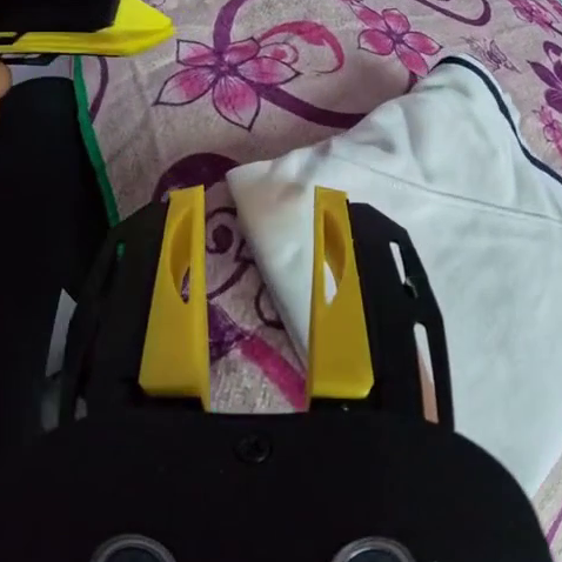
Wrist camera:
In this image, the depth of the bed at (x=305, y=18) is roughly 0.278 meters.
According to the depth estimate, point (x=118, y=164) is 0.232 meters from the camera.
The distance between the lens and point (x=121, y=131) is 0.236 meters.
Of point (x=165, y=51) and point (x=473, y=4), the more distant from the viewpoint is point (x=473, y=4).
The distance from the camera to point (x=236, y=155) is 0.237 meters.
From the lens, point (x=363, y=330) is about 0.076 meters away.
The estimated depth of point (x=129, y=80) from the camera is 0.243 meters.
